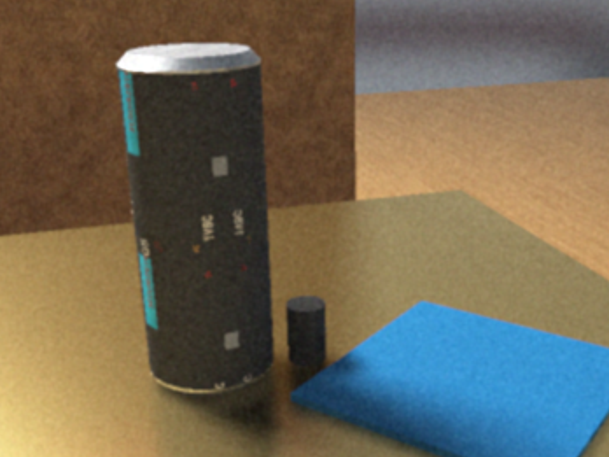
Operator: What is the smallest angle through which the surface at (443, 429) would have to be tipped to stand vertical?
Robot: 90°
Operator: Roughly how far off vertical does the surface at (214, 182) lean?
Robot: 0°
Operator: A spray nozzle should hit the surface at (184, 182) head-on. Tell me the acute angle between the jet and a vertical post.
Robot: 90°
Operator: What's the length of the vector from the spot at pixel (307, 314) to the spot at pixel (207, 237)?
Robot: 2.5in
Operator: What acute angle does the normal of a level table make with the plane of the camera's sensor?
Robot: 19°
